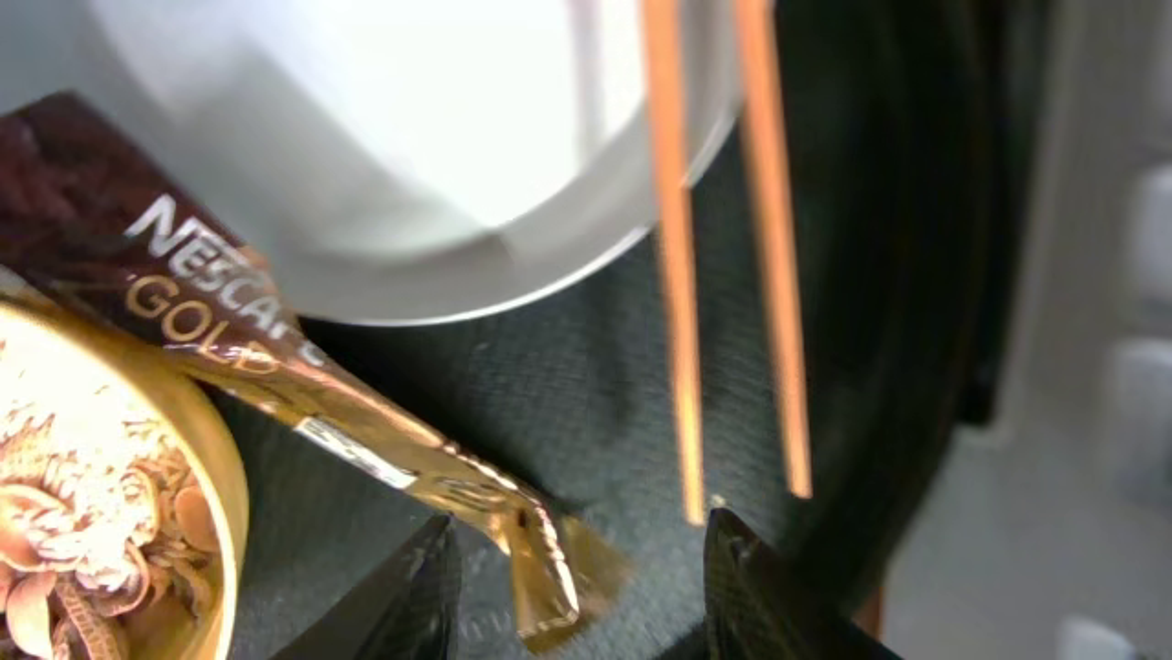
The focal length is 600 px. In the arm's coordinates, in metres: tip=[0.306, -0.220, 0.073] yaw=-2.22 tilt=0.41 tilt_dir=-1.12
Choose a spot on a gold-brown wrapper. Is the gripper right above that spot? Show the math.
Gold-brown wrapper: at (112, 241)
Going straight down, the gripper lands at: (530, 422)
Offset right in the image: about -0.086 m
Offset up in the image: about 0.049 m
Image right, in the arm's axes = (cos(yaw), sin(yaw)) = (cos(-2.22), sin(-2.22)) = (-0.605, -0.797)
Image up, in the arm's axes = (-sin(yaw), cos(yaw)) = (0.797, -0.605)
Move = offset right * image right + offset up * image up = -0.086 * (-0.605, -0.797) + 0.049 * (0.797, -0.605) = (0.091, 0.039) m
Target = tip + move = (0.306, -0.220) + (0.091, 0.039) = (0.397, -0.181) m
Distance to move = sqrt(0.091^2 + 0.039^2) = 0.099 m
Lined up (within 0.02 m)? 0.099 >= 0.02, so no
